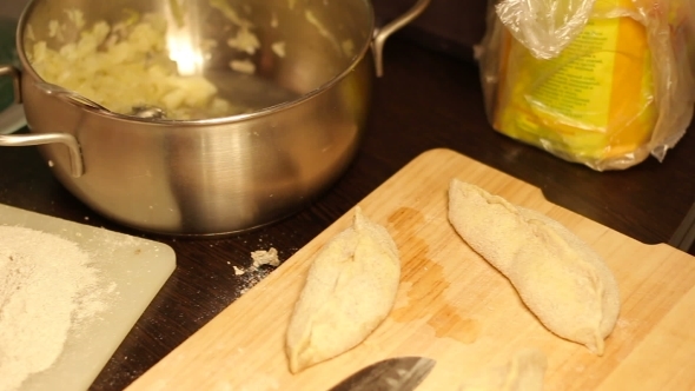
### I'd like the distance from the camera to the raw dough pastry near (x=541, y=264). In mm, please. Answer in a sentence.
From where the picture was taken, the raw dough pastry near (x=541, y=264) is about 601 millimeters away.

